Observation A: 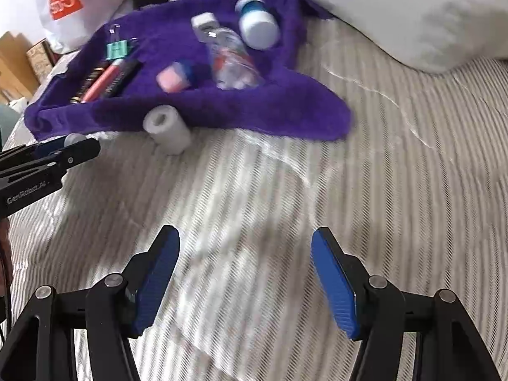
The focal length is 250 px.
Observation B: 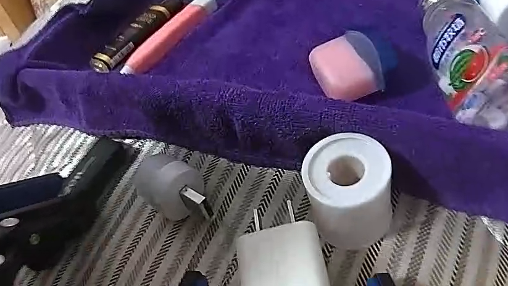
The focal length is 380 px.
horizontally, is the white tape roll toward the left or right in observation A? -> left
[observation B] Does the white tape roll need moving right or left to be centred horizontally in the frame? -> left
